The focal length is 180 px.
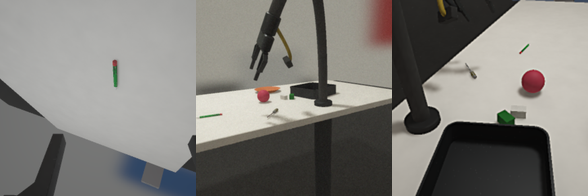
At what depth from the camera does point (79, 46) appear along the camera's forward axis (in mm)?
358

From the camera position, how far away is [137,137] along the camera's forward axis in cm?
71.1

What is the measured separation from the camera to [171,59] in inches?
11.03

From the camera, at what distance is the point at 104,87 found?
0.460m

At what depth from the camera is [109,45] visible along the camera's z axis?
31.8cm

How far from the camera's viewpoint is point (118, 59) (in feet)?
1.114

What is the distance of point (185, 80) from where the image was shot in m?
0.306

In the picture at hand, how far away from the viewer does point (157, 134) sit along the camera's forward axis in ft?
1.917

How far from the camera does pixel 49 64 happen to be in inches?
19.15
